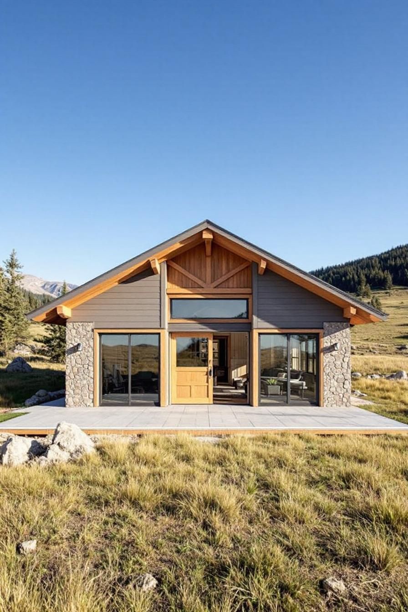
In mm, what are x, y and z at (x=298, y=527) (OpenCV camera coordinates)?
(1114, 2600, 3922)

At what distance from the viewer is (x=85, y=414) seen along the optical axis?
947 centimetres

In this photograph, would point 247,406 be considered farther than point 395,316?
No

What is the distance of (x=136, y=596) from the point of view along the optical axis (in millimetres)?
2781

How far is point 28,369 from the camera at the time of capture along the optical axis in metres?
19.7

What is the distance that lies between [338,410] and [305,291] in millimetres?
3753

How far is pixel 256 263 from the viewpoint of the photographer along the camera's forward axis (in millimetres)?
10688

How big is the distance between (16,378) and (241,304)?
12898 mm

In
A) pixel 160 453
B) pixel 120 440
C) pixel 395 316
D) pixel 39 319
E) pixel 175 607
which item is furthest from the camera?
pixel 395 316

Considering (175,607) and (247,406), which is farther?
(247,406)

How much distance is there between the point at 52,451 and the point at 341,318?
8735 millimetres

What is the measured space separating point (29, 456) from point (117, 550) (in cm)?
336

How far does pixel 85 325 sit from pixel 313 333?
24.0ft

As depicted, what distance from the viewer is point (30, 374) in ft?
60.6

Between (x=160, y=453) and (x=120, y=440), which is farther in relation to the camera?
(x=120, y=440)

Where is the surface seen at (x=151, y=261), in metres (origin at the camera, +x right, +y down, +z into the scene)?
(-1.63, -1.39, 10.33)

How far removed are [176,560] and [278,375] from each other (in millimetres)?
7824

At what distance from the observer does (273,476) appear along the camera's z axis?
5168mm

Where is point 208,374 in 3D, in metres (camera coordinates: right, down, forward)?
(0.16, 2.26, 11.02)

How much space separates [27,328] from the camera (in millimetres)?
29922

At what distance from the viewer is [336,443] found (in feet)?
22.8

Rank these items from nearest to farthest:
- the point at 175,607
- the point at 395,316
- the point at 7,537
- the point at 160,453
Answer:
1. the point at 175,607
2. the point at 7,537
3. the point at 160,453
4. the point at 395,316

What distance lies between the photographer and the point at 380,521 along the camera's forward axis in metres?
4.03
